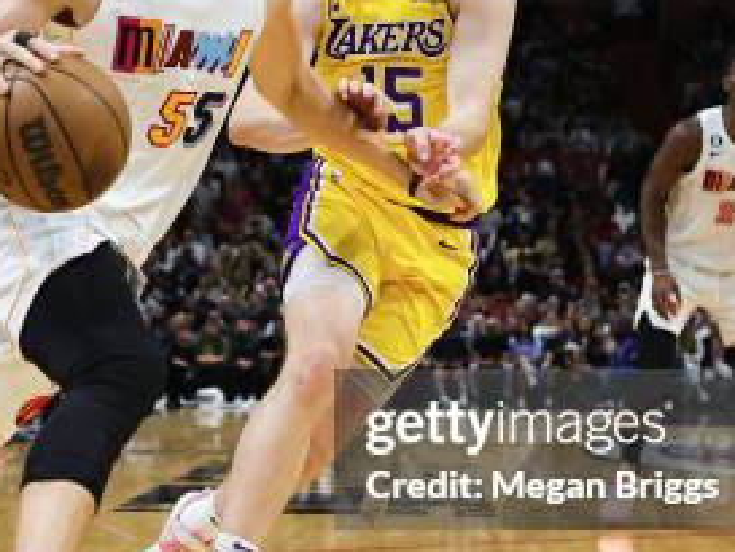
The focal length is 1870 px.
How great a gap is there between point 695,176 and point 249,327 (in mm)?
13087

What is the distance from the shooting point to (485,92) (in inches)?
188

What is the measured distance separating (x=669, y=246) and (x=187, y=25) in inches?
212

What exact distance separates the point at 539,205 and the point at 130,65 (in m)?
24.0

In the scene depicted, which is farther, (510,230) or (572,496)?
(510,230)

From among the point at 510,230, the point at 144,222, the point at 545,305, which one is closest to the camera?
the point at 144,222

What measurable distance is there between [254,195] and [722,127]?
66.0 ft

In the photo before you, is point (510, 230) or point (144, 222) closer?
point (144, 222)

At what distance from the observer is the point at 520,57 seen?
110 ft

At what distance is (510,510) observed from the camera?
9.60m

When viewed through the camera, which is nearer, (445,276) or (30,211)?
(30,211)

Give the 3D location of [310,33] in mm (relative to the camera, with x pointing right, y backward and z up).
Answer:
(-158, -5248, 678)

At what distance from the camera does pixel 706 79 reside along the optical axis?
32455mm

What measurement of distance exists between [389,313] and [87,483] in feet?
6.08

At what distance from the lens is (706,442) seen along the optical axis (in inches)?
607

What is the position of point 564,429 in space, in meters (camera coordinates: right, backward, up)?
(1.55, -15.13, -1.22)

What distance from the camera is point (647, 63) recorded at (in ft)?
111

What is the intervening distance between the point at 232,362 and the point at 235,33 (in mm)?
17408

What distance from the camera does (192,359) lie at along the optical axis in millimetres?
21458

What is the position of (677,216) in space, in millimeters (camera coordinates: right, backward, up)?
(1414, -8778, 273)

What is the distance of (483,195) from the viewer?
4.85 metres

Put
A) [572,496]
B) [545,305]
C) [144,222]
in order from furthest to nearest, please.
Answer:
[545,305] > [572,496] > [144,222]

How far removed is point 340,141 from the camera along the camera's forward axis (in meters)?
4.09
